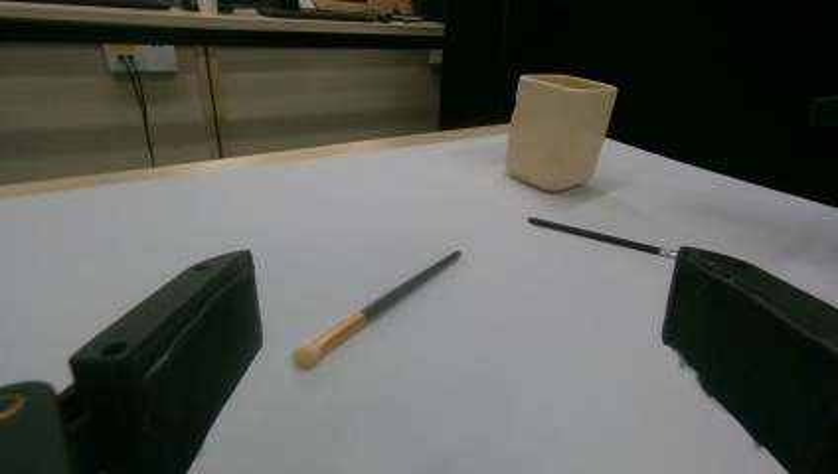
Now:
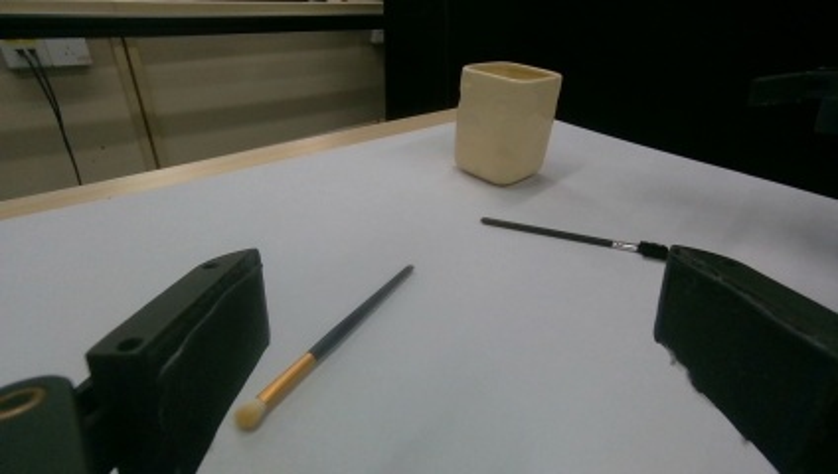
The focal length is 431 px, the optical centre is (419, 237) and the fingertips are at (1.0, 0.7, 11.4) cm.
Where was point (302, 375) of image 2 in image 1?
[354, 330]
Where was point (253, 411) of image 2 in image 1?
[311, 352]
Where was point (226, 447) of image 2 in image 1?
[284, 380]
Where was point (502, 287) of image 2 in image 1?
[545, 279]
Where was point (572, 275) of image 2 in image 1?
[615, 275]
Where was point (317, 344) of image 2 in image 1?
[369, 305]
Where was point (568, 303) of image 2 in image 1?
[609, 299]
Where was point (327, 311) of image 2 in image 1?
[377, 282]
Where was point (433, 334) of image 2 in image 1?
[475, 312]
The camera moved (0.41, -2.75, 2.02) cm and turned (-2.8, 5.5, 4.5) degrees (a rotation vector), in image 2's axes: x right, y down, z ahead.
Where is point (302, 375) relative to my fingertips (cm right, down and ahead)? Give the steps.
Match in image 1: (354, 330)
Lens distortion: small
Without the rotation = (354, 330) rotated by (2.8, -5.5, -4.5) degrees = (319, 316)
Disparity in y = 316 - 375 = -59 px
Pixels from centre = 316 - 237 = 79 px
Depth = (focal length · move down - pixels from centre · move ahead) / disparity = (431 · (-2.75) - 79 · 2.02) / (-59) = (-1185.25 - 159.58) / (-59) = -1344.83 / (-59) = 22.8 cm
Right of the camera = (x - centre x) · depth / focal length = (302 - 419) · 22.8 / 431 = -6.2 cm
Down from the camera = (y - centre y) · depth / focal length = (375 - 237) · 22.8 / 431 = 7.3 cm
Offset = (right, down, depth) - fingertips = (-6.2, 7.3, 22.8) - (1.0, 0.7, 11.4) = (-7.2, 6.6, 11.4) cm
Would closing now pinch that exact spot? no
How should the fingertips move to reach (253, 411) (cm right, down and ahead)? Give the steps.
Match in image 1: (311, 352)
Lens distortion: small
Without the rotation = (311, 352) rotated by (2.8, -5.5, -4.5) degrees = (276, 342)
Disparity in y = 342 - 411 = -69 px
Pixels from centre = 342 - 237 = 105 px
Depth = (focal length · move down - pixels from centre · move ahead) / disparity = (431 · (-2.75) - 105 · 2.02) / (-69) = (-1185.25 - 212.1) / (-69) = -1397.35 / (-69) = 20.3 cm
Right of the camera = (x - centre x) · depth / focal length = (253 - 419) · 20.3 / 431 = -7.8 cm
Down from the camera = (y - centre y) · depth / focal length = (411 - 237) · 20.3 / 431 = 8.2 cm
Offset = (right, down, depth) - fingertips = (-7.8, 8.2, 20.3) - (1.0, 0.7, 11.4) = (-8.8, 7.5, 8.9) cm
Would closing now pinch that exact spot? no
